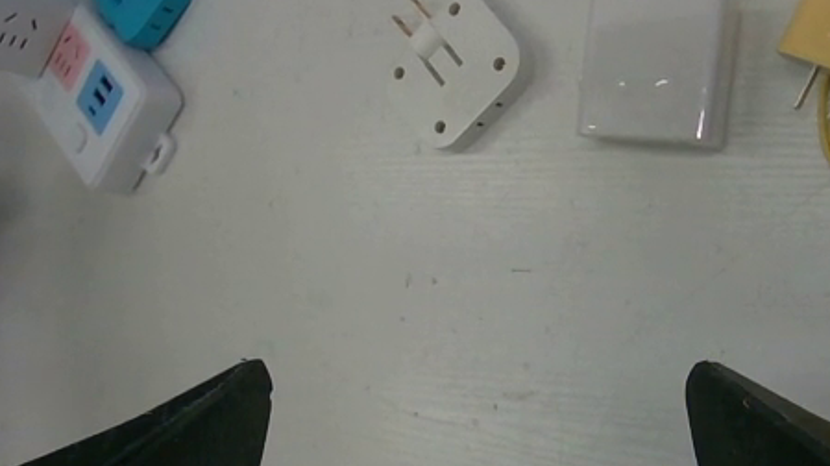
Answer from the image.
Identify whether the white cube adapter seen at (657,80) is left or right of the gripper in the image. Answer in a sentence. The answer is right.
Straight-line distance, gripper fingertips to the small white plug seen at (455,80)? Tell me briefly. 0.215 m away.
Work out how far the white cube adapter seen at (657,80) is from the camera's viewpoint. Tell me briefly. Roughly 0.276 m from the viewpoint.
On which side, left or right, of the fingers is the power strip seen at (106,102)? Tell me briefly. Looks like left.
